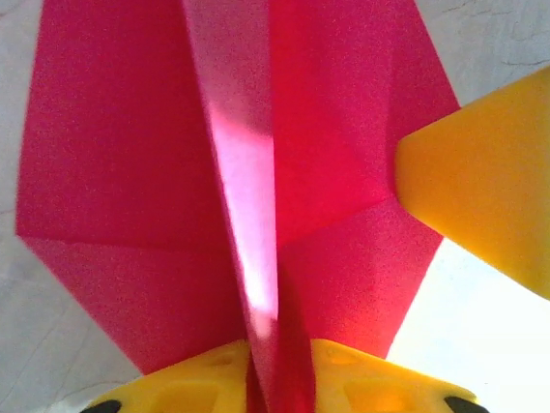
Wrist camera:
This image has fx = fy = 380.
**the surface at column 86, row 282 further from lens than the surface at column 103, row 398
Reply YES or NO.**
YES

**what is distance of the surface at column 169, row 45 to the camera**
approx. 84 mm

**Checking: how far is the surface at column 330, row 80 from my camera right now?**
approx. 99 mm

**How far is the surface at column 472, row 220 from me, looking through this camera?**
approx. 65 mm

**i need the depth for the surface at column 228, row 266**
approx. 96 mm

**Does the surface at column 246, row 250 sit beyond the 40 mm mark from the camera? Reply YES or NO.**
YES

**Work out how far the surface at column 169, row 45 is from the surface at column 330, row 80.**
approx. 41 mm

